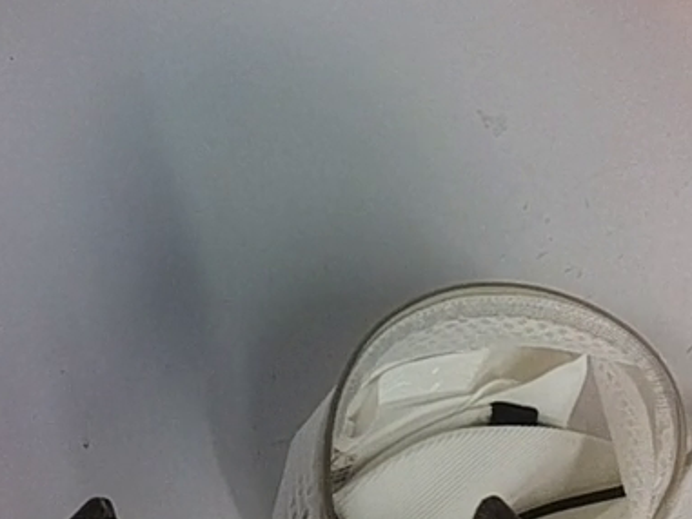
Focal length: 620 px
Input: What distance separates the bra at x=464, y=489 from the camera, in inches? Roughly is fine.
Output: I'd estimate 9 in.
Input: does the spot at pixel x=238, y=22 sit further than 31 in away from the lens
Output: Nope.
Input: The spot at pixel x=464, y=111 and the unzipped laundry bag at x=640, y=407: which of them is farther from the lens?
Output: The spot at pixel x=464, y=111 sits farther back.
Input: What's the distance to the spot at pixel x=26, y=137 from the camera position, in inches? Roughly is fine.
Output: The depth is 14 in.
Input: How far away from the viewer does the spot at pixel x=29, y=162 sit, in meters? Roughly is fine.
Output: It's 0.36 m away.
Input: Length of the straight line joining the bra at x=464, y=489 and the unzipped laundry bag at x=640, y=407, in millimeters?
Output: About 74 mm, straight-line.
